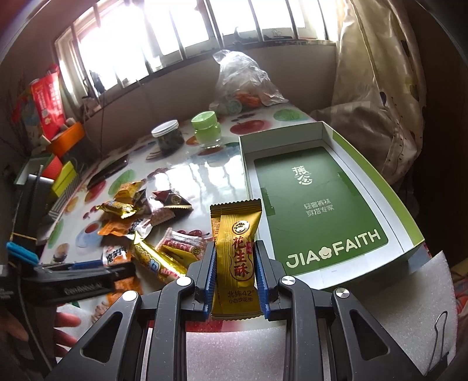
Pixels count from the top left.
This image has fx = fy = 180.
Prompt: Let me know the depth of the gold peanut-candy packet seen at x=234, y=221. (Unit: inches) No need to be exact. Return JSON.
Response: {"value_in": 5}

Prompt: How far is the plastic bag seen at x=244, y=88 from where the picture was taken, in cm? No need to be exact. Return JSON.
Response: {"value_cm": 42}

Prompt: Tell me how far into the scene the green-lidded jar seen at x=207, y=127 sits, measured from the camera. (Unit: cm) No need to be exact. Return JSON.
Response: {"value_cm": 34}

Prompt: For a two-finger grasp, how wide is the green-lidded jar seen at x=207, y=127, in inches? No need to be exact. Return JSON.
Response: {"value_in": 2}

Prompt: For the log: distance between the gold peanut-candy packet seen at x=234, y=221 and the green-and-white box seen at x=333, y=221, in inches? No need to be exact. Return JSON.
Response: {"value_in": 4}

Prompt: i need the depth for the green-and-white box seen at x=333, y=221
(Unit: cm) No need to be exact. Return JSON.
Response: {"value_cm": 16}

